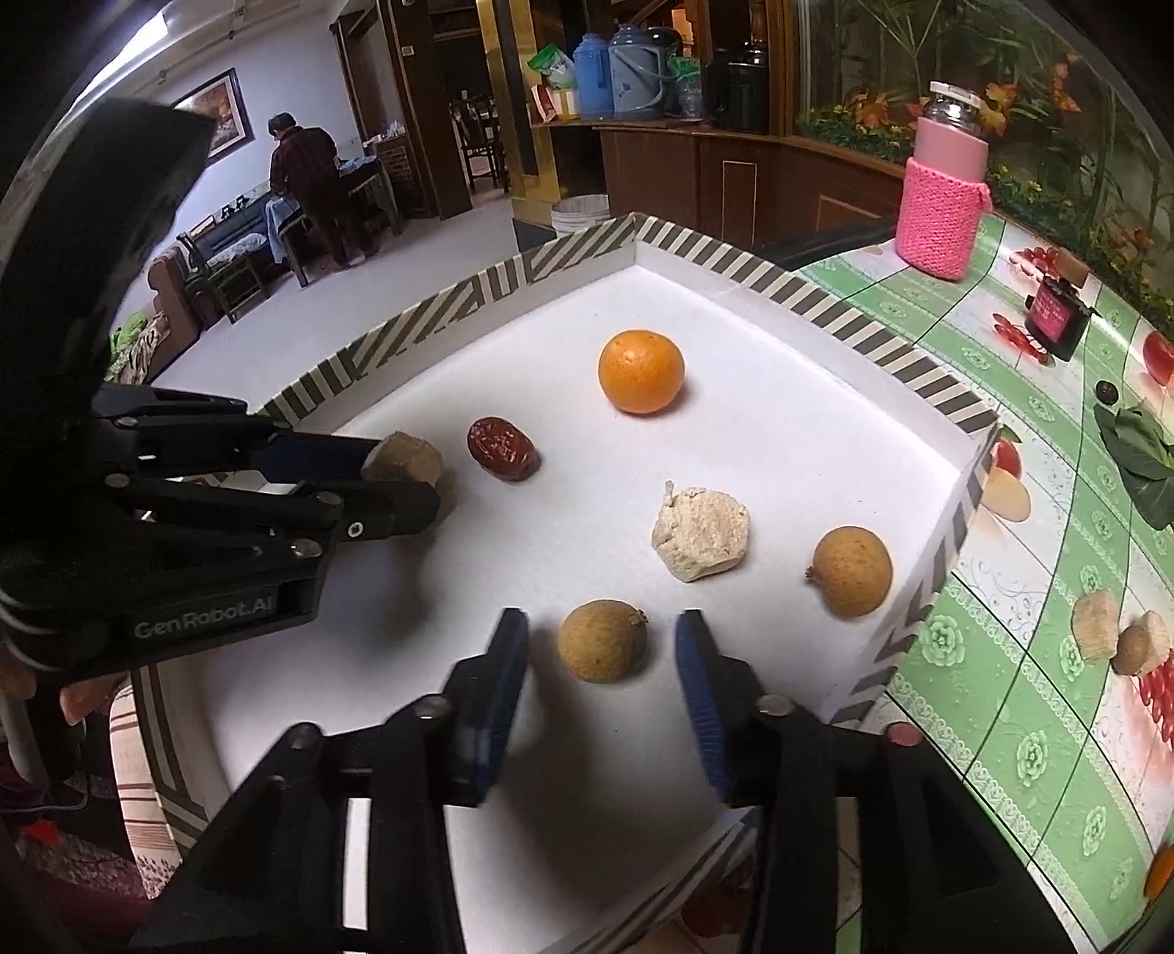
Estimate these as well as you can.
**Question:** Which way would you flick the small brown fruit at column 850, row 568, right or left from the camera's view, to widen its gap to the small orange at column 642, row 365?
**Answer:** right

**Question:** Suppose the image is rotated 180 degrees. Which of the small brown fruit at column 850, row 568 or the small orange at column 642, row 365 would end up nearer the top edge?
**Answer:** the small brown fruit

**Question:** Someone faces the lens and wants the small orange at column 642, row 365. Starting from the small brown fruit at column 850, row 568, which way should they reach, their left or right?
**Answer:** right

